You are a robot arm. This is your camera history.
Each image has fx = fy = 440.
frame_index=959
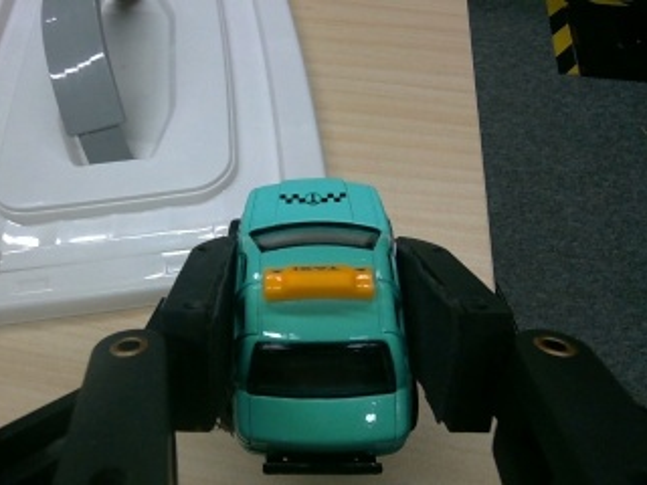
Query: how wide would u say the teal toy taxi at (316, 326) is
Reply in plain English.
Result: The width of the teal toy taxi at (316, 326) is 1.3 in.
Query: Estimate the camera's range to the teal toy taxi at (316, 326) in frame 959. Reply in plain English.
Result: The teal toy taxi at (316, 326) in frame 959 lies at roughly 3.2 in from the camera.
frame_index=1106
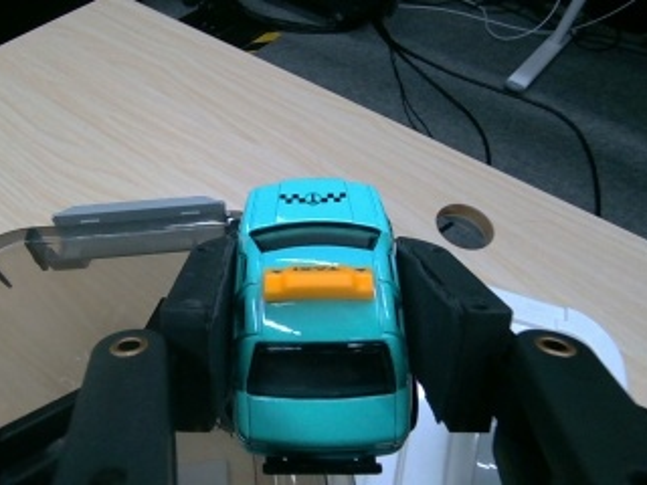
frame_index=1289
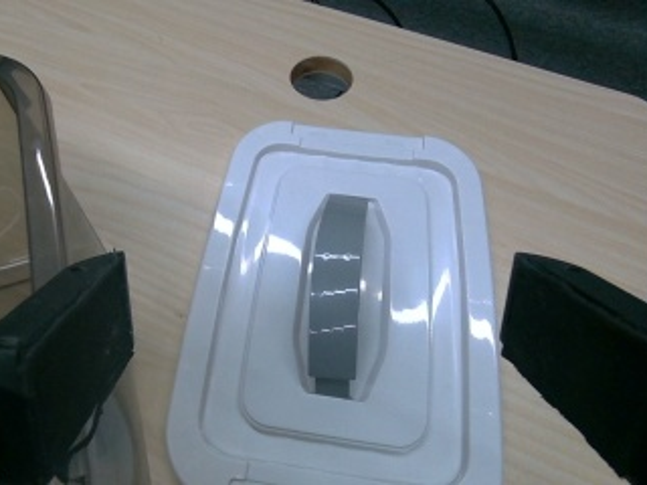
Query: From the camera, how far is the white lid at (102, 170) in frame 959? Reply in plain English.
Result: The camera sees the white lid at (102, 170) in frame 959 at a depth of 6.9 in.
